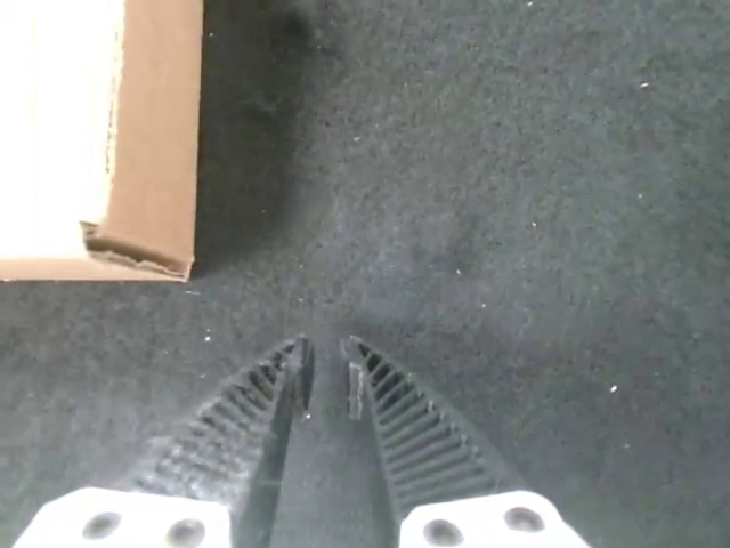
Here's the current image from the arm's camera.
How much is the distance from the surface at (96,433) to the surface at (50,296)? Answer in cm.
roughly 4.5 centimeters
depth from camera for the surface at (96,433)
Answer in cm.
roughly 15.8 centimeters
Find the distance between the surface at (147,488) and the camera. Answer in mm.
roughly 82 millimeters
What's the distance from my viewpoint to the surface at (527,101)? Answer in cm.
roughly 15.9 centimeters
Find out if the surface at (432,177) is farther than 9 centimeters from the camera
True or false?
true
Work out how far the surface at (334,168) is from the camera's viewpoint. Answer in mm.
roughly 161 millimeters
